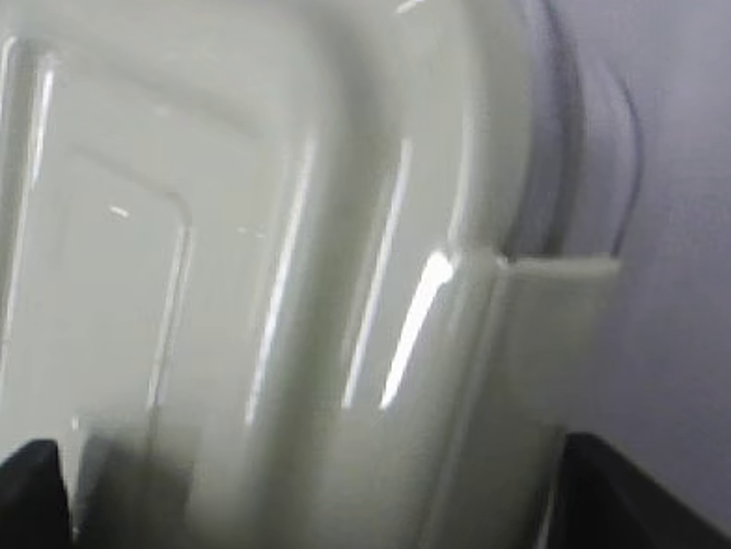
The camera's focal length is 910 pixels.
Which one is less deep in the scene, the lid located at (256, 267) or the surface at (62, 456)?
The lid located at (256, 267)
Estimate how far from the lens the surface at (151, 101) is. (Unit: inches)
3.9 in
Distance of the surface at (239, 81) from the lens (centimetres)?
8.8 cm
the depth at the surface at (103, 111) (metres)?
0.108 m
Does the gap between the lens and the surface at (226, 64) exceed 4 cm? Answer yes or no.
Yes
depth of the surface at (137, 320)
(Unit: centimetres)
10.5 cm
